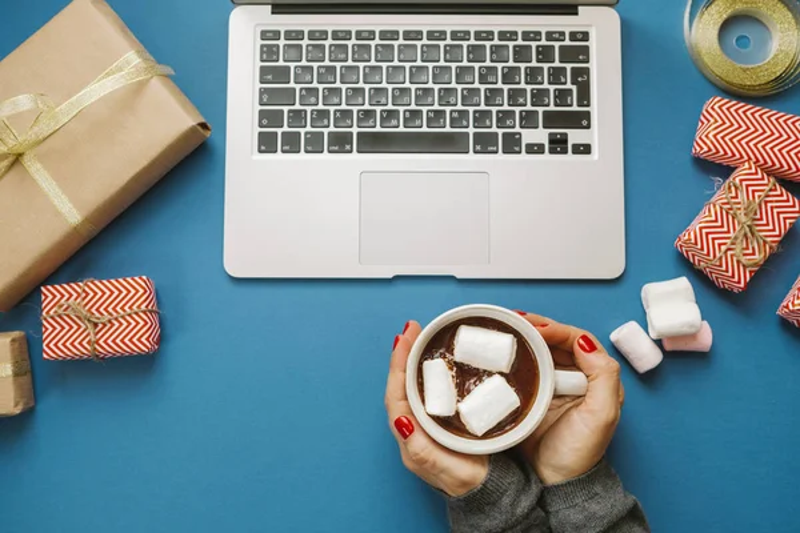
Operator: What's the depth of the red chevron gift box near (100, 319) in this frame?
[A] 886 mm
[B] 446 mm
Robot: [A] 886 mm
Operator: What's the distance to the laptop key near (412, 143) from the camera position?
[A] 1381 mm
[B] 898 mm
Robot: [B] 898 mm
Operator: Camera-to-white ceramic mug near (540, 401) range?
[A] 552 mm
[B] 796 mm
[C] 1148 mm
Robot: [B] 796 mm
